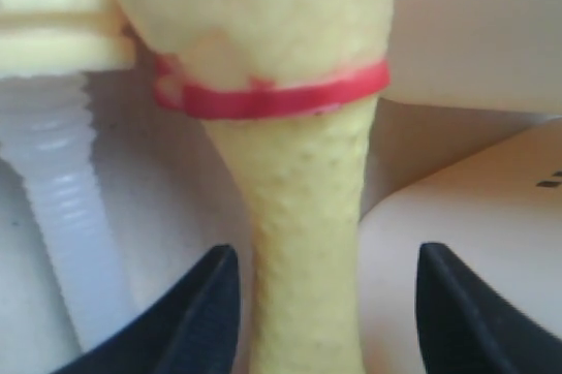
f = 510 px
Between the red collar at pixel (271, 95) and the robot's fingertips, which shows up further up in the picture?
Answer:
the red collar at pixel (271, 95)
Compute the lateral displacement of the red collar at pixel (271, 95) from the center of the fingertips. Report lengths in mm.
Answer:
10 to the left
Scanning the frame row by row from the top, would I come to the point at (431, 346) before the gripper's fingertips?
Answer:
no
